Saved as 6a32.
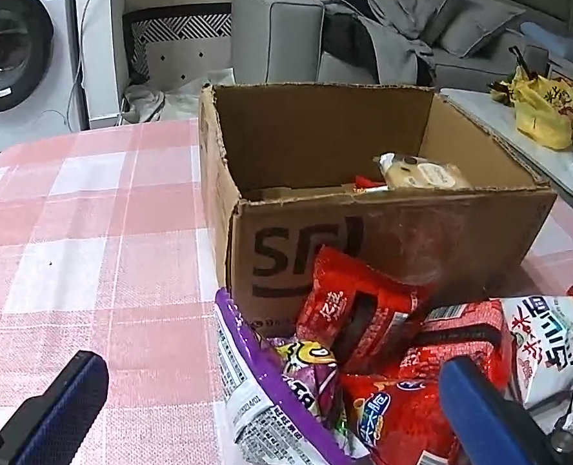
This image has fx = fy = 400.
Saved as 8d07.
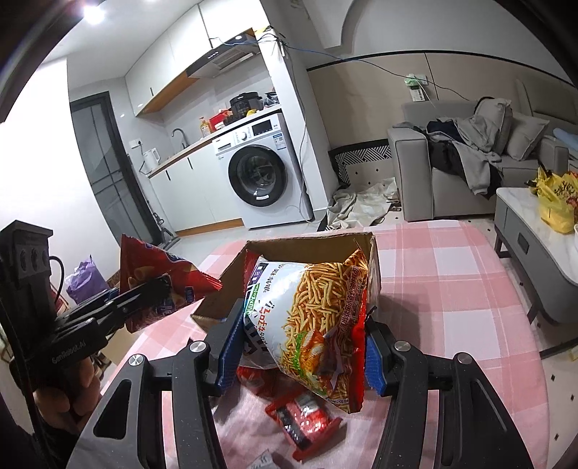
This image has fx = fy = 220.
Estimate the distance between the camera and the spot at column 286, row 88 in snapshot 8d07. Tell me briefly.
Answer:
Depth: 1497 mm.
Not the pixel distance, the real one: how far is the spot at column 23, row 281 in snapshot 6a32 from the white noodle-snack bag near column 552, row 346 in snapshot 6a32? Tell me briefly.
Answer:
About 465 mm apart.
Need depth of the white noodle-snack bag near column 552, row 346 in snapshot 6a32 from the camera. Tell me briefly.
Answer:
Close to 253 mm.
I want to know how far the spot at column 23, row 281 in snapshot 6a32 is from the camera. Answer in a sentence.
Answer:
It's 318 mm away.
